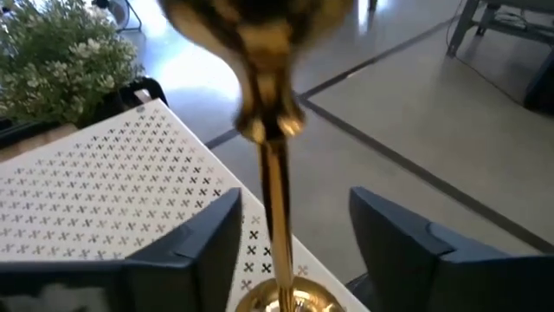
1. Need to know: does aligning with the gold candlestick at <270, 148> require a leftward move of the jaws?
Yes.
